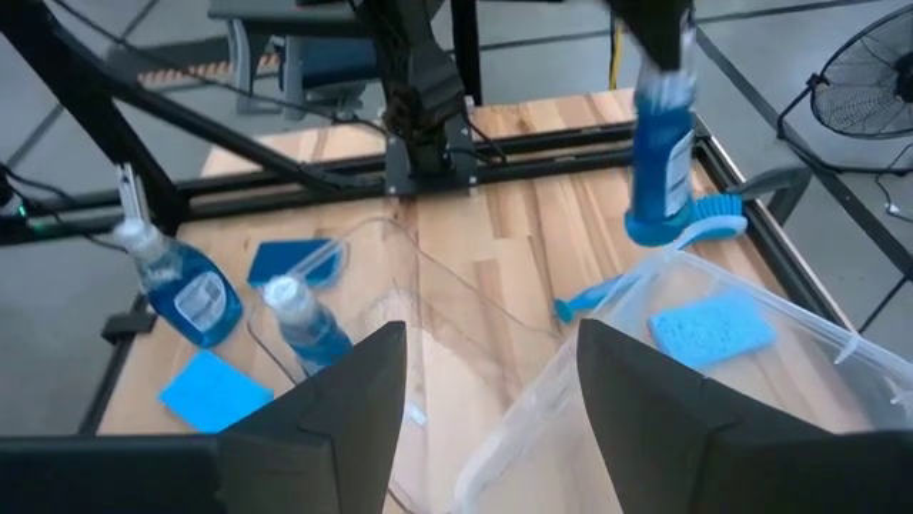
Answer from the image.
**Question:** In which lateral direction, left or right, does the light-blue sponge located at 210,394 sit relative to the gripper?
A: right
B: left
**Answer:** B

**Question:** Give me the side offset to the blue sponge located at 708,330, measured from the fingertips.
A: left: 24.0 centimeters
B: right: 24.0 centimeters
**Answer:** B

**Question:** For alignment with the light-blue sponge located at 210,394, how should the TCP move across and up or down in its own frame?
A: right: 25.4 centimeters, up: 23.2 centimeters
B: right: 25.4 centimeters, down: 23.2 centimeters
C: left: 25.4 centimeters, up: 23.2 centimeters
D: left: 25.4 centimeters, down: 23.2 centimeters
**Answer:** D

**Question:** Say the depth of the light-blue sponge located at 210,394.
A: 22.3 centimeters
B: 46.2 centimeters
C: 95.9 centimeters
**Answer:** B

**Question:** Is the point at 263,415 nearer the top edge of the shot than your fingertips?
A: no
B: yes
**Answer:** A

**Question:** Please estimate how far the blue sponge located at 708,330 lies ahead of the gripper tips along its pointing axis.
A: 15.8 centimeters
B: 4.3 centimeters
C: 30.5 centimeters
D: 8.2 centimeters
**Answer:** C

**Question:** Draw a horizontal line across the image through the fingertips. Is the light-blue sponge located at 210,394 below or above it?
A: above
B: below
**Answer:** B

